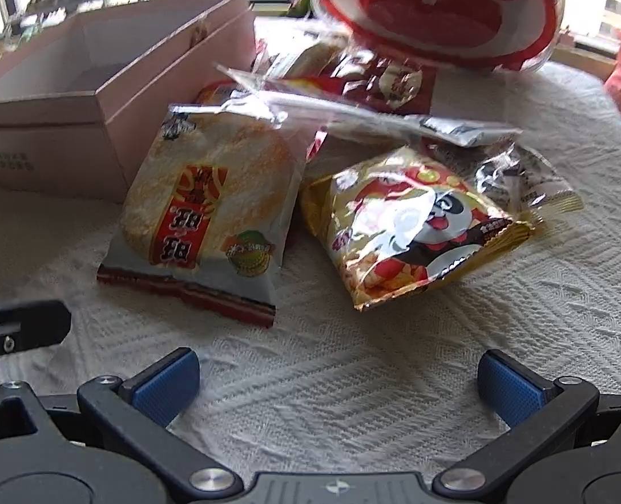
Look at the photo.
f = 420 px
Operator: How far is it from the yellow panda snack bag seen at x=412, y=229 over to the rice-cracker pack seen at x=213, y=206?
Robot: ~7.8 cm
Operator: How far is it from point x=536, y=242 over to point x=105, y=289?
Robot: ~19.7 cm
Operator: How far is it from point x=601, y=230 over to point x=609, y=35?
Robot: ~212.1 cm
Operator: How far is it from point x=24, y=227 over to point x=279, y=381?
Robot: ~17.5 cm
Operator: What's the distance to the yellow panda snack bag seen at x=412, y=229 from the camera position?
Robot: ~14.2 cm
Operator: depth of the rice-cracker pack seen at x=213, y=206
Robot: ~16.6 cm
